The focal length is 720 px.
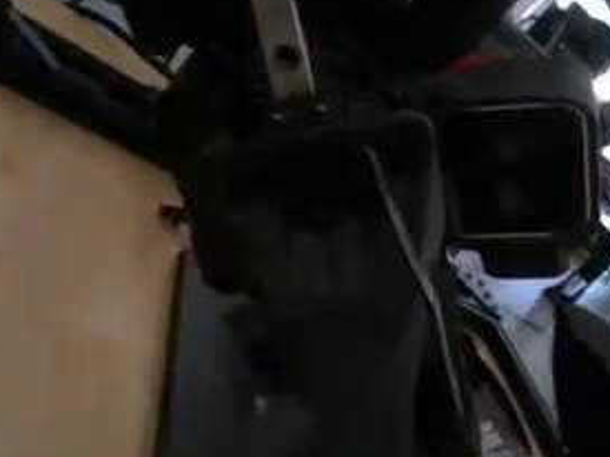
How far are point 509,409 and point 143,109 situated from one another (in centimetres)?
34.3

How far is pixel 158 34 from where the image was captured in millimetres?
185

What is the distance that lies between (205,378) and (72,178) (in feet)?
0.501

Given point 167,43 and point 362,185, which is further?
point 167,43

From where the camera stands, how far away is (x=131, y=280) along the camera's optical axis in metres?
0.421

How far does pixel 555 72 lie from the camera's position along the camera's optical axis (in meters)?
0.197

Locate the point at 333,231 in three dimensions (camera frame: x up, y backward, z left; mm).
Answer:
(-1, -165, -7)

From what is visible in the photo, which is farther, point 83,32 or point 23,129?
point 83,32

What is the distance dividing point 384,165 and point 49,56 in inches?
15.44

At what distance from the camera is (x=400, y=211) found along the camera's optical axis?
0.531 ft

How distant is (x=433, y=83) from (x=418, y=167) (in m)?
0.057

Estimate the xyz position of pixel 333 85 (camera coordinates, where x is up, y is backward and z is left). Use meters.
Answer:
(0.036, -0.178, -0.008)

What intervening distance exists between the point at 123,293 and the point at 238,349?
0.239ft

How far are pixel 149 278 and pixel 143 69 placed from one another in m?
0.230

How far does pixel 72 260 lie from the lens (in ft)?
1.316

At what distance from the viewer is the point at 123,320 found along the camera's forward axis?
39.2 cm

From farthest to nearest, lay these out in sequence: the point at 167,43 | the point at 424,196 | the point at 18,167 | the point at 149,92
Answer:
the point at 149,92 → the point at 18,167 → the point at 167,43 → the point at 424,196

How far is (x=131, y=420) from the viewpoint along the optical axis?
0.345m

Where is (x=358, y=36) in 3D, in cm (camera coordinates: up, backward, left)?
(5.2, -19.3, -1.5)

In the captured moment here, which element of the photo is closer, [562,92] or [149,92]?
[562,92]

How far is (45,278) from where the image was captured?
1.241 feet

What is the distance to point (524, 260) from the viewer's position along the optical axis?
22.0 cm

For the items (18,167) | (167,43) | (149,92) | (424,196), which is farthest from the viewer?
(149,92)
